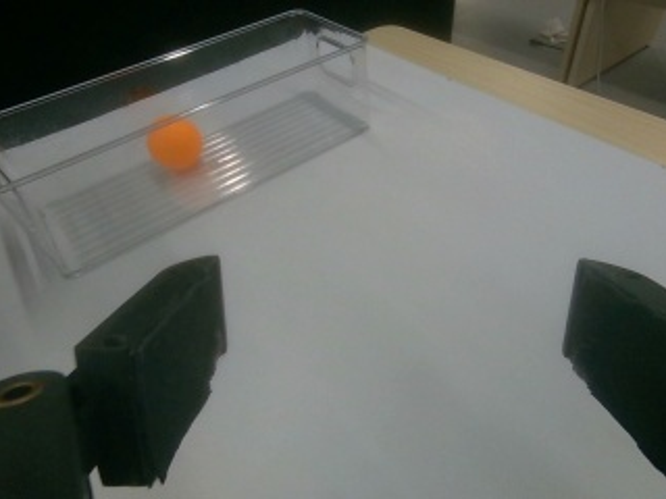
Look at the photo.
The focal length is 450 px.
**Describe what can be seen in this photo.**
A clear plastic container with a bright orange ball inside sits on a white surface with a pale wooden edge. Two dark gripper fingers reach in from the left and right sides. The area behind the table is partly dark, with a piece of wooden furniture at the upper right.

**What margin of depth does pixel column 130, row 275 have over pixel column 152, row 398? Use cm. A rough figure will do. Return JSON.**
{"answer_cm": 22}

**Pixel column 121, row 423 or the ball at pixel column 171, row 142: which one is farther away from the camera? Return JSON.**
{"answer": "ball at pixel column 171, row 142"}

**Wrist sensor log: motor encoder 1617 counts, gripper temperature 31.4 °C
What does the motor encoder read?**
The motor encoder reads 1617 counts.

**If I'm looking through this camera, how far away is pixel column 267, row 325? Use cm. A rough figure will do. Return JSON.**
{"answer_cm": 25}

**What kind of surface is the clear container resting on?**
A white tabletop

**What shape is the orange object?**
It is round, like a ball.

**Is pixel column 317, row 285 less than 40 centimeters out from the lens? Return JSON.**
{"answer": true}

